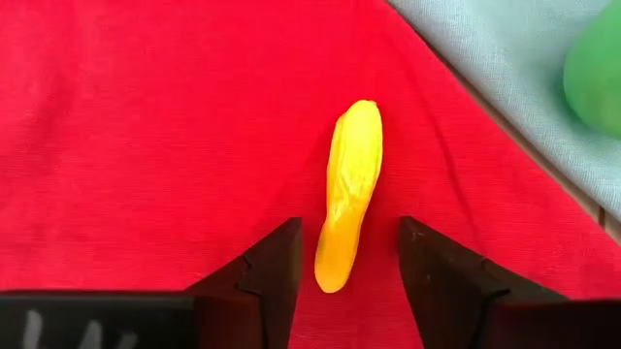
1. Tell me how much farther the gripper must advance to line up with the red cloth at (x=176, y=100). Report lengths in millimetres. Number only.
19
2. Fingertips to the small yellow elongated toy vegetable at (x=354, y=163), what's the distance, in millimetres? Number only.
25
3. Move the end effector until it points at the red cloth — how far in each direction, sideways and vertical, in millimetres? Number only. Positive means right and up.
[-60, +43]
